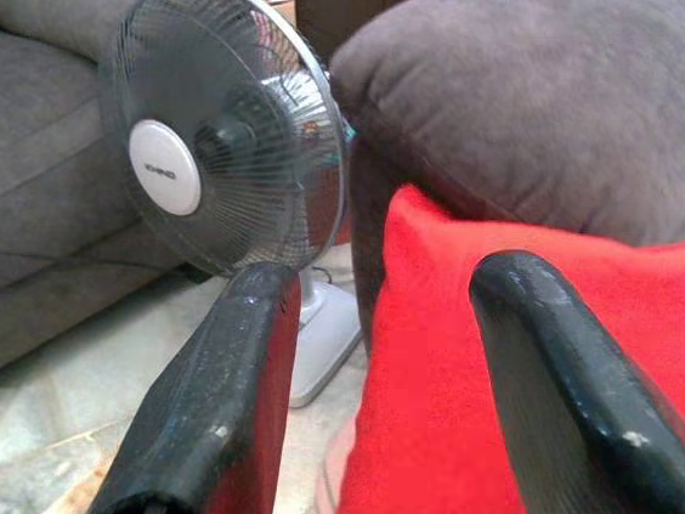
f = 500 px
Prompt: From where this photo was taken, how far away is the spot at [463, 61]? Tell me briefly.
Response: Somewhere near 322 mm.

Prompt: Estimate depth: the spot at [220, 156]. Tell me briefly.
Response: Estimated at 506 mm.

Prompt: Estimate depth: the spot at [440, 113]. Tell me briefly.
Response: Close to 325 mm.

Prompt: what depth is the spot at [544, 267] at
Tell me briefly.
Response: 90 mm, roughly.

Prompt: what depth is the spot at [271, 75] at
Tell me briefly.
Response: Maybe 461 mm.

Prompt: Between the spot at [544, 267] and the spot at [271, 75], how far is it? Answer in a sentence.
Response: They're about 421 mm apart.

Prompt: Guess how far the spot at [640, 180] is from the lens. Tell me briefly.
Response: Estimated at 311 mm.

